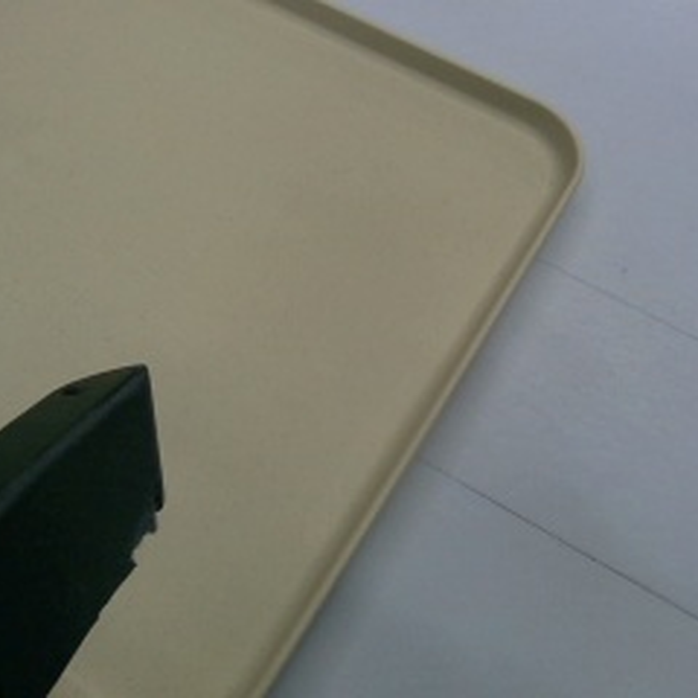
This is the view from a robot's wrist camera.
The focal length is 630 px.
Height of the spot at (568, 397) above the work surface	0.0 centimeters.
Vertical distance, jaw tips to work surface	10.7 centimeters.
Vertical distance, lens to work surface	21.0 centimeters.
